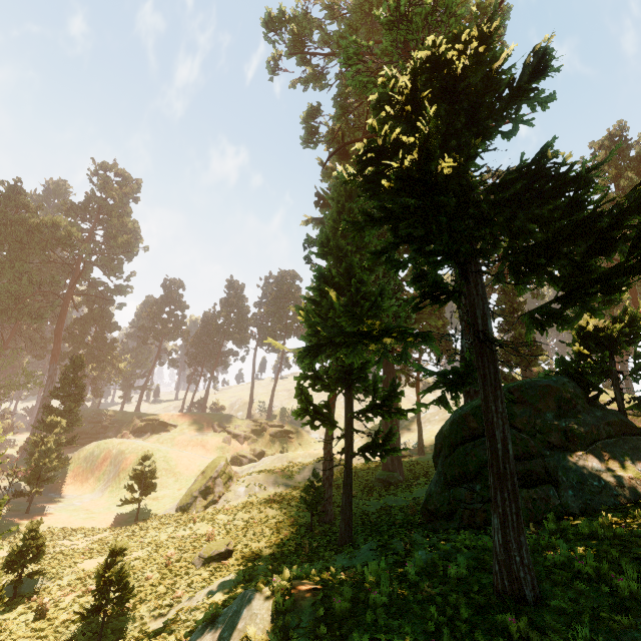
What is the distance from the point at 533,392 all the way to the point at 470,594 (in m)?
9.53

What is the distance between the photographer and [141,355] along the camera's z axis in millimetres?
78688

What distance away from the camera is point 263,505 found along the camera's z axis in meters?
26.4

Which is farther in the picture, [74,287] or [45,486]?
[74,287]

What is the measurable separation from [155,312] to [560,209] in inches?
3038

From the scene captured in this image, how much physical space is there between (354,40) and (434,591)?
22.7 metres

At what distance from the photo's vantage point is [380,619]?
6.35m

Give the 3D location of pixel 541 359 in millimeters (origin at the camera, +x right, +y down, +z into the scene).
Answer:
(31675, 5531, 45969)

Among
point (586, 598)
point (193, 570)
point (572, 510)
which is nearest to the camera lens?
point (586, 598)

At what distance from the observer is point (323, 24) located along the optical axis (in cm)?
3300

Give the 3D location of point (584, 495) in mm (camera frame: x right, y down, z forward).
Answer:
(9090, 6020, 11039)

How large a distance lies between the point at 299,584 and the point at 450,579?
3749mm

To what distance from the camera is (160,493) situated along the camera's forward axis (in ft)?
122

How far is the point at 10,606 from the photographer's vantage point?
51.5ft

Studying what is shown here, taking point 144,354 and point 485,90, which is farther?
point 144,354

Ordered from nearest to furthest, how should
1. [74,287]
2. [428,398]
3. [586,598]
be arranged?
[586,598]
[74,287]
[428,398]

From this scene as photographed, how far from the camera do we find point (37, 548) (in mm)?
17141

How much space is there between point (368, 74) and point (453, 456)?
68.6 ft

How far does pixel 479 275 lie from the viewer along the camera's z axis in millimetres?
8477

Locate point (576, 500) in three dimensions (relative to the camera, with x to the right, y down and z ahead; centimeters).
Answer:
(879, 617, 1101)

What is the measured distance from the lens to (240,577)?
47.1 ft

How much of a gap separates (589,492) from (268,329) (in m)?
62.3

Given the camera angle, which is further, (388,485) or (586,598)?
(388,485)
